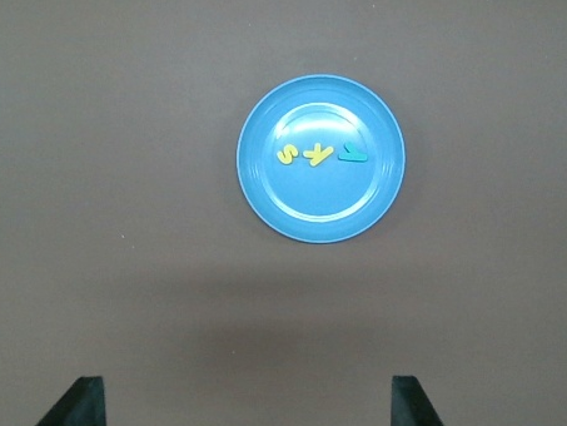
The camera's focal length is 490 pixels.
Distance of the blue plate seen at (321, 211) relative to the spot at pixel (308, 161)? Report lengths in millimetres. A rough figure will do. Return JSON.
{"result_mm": 63}
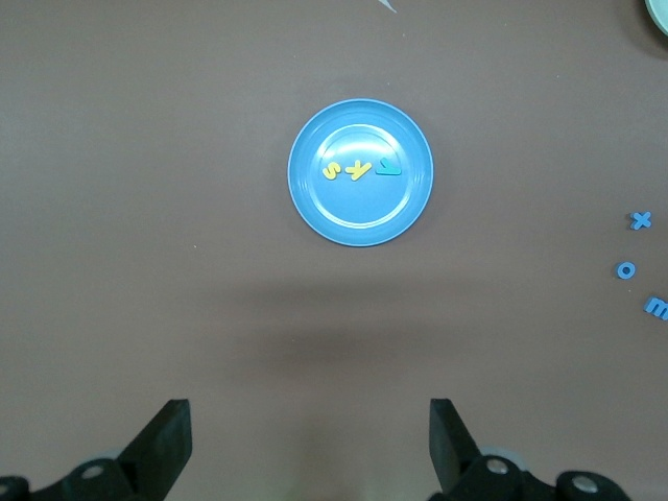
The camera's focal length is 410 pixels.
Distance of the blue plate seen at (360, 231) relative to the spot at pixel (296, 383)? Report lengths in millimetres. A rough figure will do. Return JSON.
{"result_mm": 259}
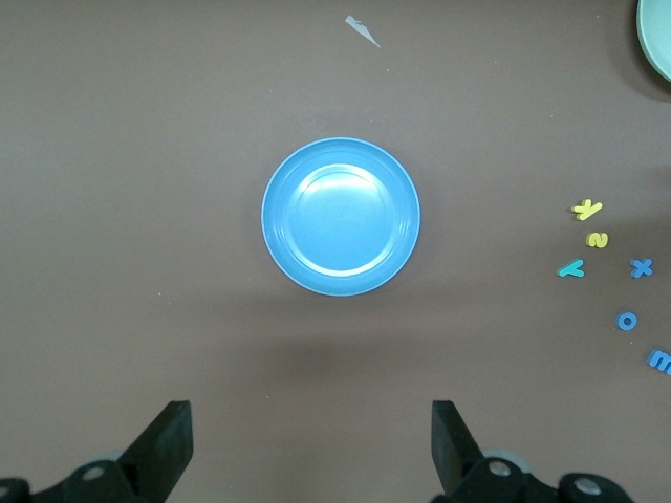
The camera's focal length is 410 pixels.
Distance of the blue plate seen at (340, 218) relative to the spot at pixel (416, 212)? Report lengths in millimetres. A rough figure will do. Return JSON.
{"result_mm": 97}
